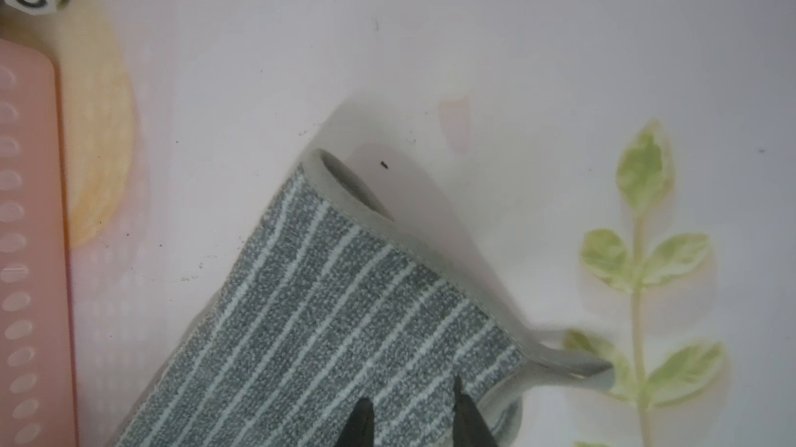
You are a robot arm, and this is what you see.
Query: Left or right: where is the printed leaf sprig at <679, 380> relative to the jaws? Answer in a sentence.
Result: To bring the tool in line with the printed leaf sprig at <679, 380>, nudge it right.
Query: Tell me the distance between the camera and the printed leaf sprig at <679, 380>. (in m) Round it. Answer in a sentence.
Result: The printed leaf sprig at <679, 380> sits 0.12 metres from the camera.
